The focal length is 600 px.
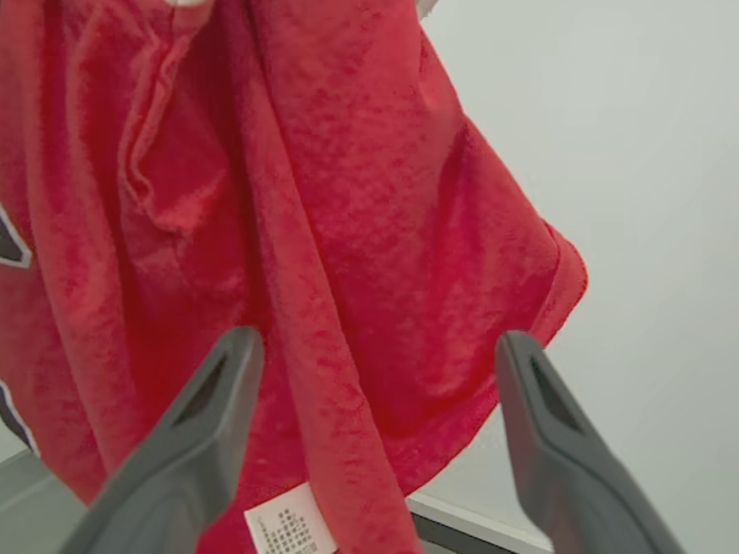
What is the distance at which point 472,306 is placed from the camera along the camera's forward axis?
7.66 inches

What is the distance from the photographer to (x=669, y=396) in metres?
0.549

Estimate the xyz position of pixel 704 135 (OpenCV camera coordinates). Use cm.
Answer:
(26.6, -11.3, 47.5)

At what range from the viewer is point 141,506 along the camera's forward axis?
7.5 centimetres

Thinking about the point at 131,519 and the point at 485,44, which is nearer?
the point at 131,519

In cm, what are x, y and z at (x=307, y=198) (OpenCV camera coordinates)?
(-1.7, -2.1, 16.9)

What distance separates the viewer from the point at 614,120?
51.0 cm

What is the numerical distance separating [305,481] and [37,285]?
10.0cm

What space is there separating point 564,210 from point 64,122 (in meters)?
0.472

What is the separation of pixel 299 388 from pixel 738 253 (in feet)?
1.472

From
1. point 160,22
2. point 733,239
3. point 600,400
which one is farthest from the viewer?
point 600,400

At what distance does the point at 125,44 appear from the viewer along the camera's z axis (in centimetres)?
15.5

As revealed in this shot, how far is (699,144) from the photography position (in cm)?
47.9

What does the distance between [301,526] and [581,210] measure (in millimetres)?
441

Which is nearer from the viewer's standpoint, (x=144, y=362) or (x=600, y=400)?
(x=144, y=362)

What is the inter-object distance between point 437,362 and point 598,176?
398 mm

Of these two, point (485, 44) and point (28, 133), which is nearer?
point (28, 133)

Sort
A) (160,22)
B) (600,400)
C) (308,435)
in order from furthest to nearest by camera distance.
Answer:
(600,400) > (308,435) > (160,22)

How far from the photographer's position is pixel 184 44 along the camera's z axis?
15.5 centimetres

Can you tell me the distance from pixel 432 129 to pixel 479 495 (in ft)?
2.114

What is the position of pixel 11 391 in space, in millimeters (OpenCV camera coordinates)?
(-111, 36, 187)

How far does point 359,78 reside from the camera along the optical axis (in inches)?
6.17

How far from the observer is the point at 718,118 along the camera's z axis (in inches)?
18.34
